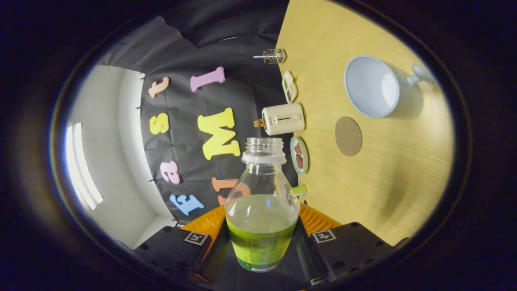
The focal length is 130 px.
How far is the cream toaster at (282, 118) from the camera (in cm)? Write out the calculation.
Real size ≈ 17.5 cm
Edges: (264, 122), (304, 115)
Size in the image = √((304 - 264)² + (122 - 115)²) = 41 px
Depth = focal length × real size / size in the image = 130 × 17.5 / 41 = 55.5 cm
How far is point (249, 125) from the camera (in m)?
0.82
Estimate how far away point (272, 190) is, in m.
0.10
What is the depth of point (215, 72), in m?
0.73
